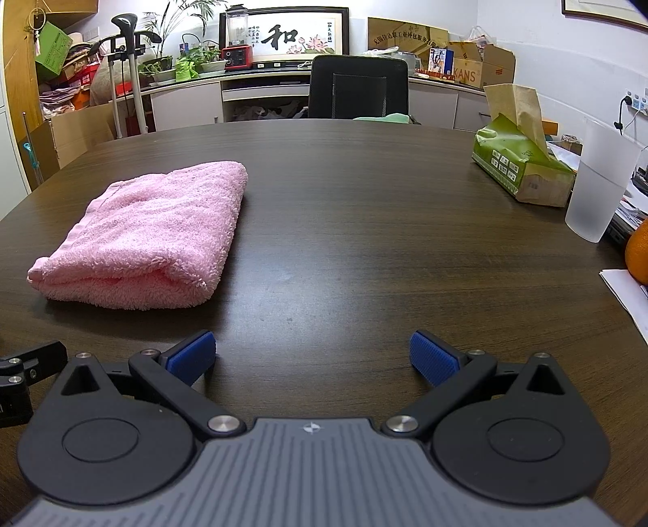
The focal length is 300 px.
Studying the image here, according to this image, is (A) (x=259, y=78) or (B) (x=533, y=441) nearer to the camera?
(B) (x=533, y=441)

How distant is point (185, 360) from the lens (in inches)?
3.93

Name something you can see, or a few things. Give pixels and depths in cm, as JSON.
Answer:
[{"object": "framed calligraphy", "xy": [283, 34], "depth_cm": 155.3}]

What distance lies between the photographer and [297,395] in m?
0.14

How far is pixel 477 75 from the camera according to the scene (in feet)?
4.37

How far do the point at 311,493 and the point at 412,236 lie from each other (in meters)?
0.22

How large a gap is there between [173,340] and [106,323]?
57 millimetres

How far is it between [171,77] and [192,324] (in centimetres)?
174.4

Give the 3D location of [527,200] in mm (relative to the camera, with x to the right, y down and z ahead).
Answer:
(266, -83, 302)

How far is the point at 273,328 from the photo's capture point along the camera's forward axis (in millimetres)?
167

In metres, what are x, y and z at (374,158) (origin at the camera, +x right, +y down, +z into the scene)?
(0.081, -0.147, 0.384)

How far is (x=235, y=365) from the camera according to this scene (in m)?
0.15

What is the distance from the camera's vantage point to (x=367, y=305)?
181 millimetres

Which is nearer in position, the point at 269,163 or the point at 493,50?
the point at 269,163

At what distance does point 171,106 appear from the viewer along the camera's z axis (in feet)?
4.37

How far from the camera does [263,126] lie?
1.726ft

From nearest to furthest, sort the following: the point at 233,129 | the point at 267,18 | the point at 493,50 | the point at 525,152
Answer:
1. the point at 525,152
2. the point at 233,129
3. the point at 493,50
4. the point at 267,18

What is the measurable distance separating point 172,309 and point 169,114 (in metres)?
1.63
